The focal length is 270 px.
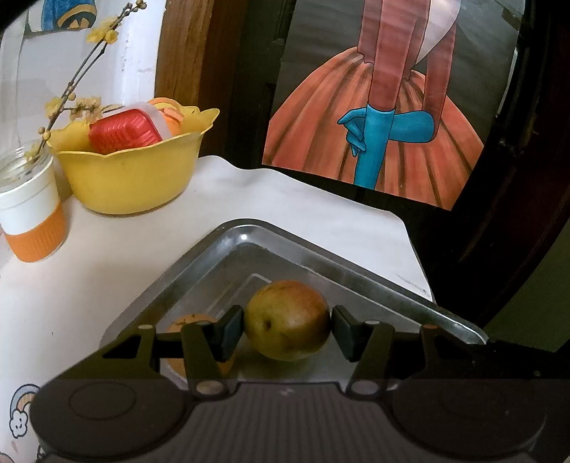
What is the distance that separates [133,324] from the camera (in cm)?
16.4

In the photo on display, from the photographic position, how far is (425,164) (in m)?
0.634

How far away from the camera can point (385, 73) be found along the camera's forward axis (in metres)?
0.489

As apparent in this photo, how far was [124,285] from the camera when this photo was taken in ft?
0.672

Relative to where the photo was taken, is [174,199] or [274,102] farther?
[274,102]

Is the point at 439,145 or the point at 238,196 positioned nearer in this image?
the point at 238,196

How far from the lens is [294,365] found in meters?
0.181

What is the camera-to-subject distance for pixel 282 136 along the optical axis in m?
0.609

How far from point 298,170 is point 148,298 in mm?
561

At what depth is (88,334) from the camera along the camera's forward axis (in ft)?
0.517

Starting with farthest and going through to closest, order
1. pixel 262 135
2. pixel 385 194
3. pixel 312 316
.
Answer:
1. pixel 385 194
2. pixel 262 135
3. pixel 312 316

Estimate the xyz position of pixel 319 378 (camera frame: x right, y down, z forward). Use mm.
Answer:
(24, 96, 176)

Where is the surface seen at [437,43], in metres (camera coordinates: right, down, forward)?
(0.362, -0.491, 0.415)

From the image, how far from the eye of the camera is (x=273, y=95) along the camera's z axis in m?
0.539

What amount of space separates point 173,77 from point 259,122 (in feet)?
0.944

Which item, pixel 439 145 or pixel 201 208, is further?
pixel 439 145

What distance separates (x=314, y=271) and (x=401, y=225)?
213 mm

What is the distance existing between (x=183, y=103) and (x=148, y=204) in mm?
201

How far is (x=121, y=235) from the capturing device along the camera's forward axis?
0.248 m

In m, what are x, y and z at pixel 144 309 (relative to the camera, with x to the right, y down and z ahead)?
(-0.108, 0.047, 0.175)

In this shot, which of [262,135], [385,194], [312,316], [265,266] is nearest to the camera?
[312,316]

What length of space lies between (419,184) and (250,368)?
0.698m

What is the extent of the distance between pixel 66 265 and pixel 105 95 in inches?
11.15
